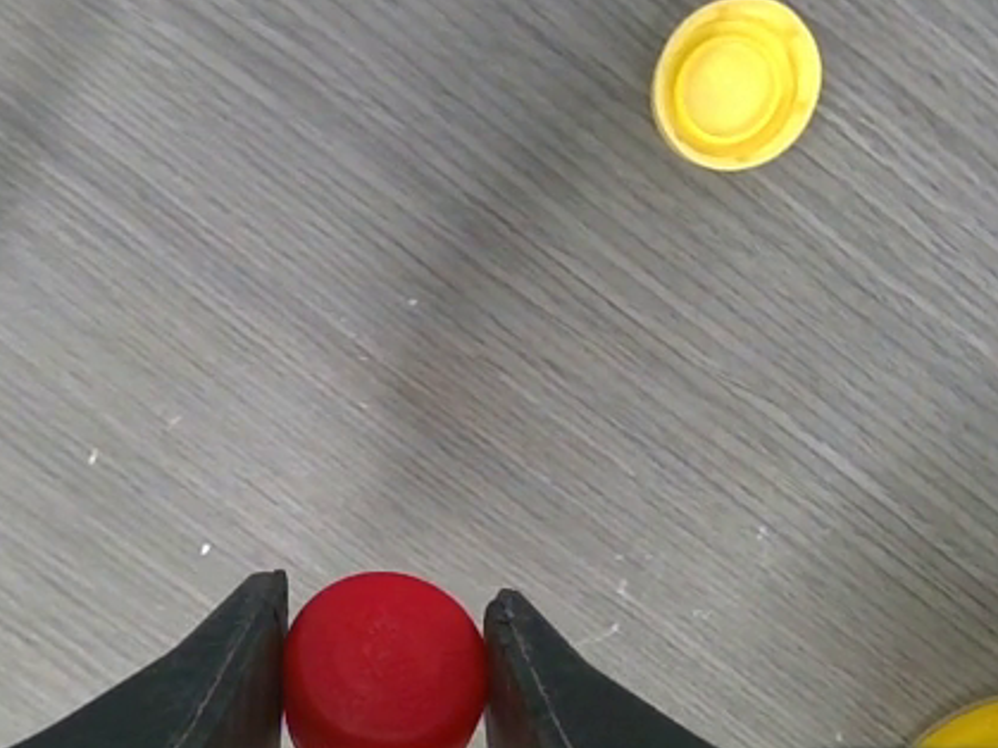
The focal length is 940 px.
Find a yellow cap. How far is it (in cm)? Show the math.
Position in the image: (739, 67)
Endpoints: (665, 46), (808, 118)
Span in pixels = √((808 − 665)² + (118 − 46)²) = 160 px
Physical span ≈ 3.1 cm
Distance = focal length × physical span ÷ span in pixels = 940 × 3.1 ÷ 160 = 18.2 cm
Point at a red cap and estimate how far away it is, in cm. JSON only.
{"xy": [384, 651], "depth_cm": 13.2}
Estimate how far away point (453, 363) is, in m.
0.208
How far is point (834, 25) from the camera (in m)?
0.181
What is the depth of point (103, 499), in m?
0.227
